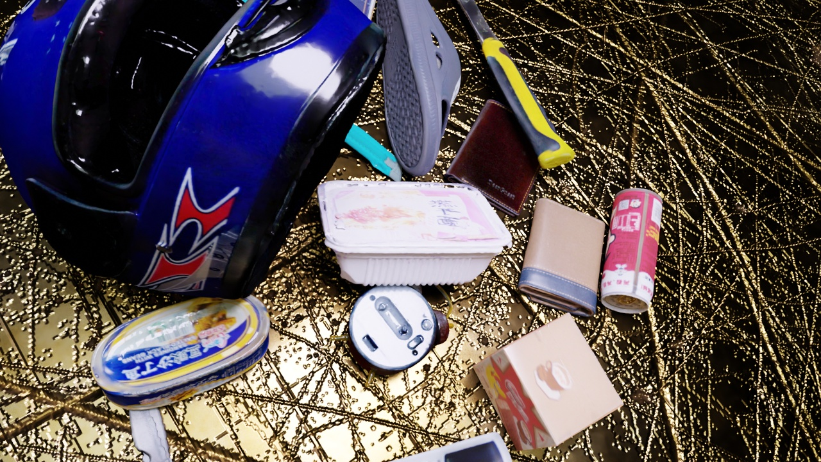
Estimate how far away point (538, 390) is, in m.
0.515
